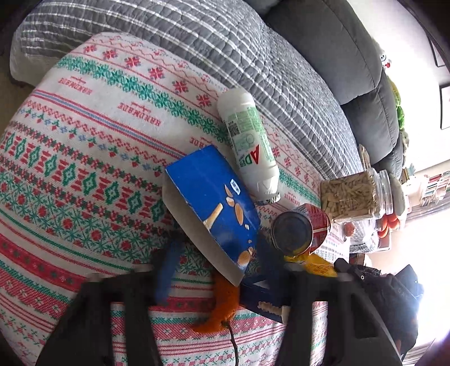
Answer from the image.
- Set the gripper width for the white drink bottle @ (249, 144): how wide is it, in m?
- 0.035 m
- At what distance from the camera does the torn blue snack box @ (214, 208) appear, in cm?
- 12.1 cm
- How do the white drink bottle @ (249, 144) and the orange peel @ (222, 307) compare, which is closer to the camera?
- The orange peel
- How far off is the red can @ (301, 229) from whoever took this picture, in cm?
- 17.2 cm
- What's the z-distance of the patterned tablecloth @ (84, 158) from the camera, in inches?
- 3.7 in
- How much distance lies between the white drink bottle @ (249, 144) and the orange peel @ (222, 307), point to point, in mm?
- 146 mm
